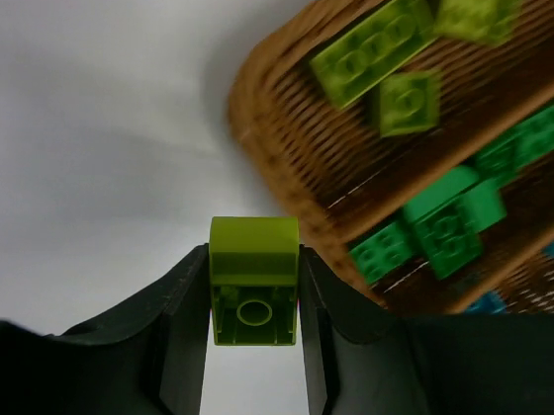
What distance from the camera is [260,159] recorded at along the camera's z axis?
17.4 cm

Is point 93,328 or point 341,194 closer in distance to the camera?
point 93,328

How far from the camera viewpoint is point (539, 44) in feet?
0.839

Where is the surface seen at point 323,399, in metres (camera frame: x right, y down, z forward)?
(0.010, 0.040, 0.079)

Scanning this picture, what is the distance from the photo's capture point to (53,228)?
0.708ft

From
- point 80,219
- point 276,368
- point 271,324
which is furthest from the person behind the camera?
point 276,368

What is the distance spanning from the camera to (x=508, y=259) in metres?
0.241

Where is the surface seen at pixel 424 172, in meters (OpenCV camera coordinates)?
(0.078, -0.019, 0.205)

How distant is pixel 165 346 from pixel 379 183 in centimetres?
17.6

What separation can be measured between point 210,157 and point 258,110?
0.071m

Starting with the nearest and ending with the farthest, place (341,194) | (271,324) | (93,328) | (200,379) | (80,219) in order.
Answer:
(93,328), (200,379), (271,324), (80,219), (341,194)

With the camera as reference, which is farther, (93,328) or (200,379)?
(200,379)

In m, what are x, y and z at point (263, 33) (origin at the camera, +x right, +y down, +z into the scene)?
(-0.007, -0.097, 0.214)

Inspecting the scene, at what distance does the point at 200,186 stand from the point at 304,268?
125 mm

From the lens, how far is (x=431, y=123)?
227mm

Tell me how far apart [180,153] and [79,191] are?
0.195ft

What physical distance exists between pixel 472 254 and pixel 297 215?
5.34 inches

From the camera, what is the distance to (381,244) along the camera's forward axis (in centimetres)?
25.6

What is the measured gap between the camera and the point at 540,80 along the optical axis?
217 millimetres

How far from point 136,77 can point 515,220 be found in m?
0.258

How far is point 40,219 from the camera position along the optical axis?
0.213 metres

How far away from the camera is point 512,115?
205mm

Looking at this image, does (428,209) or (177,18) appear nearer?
(177,18)
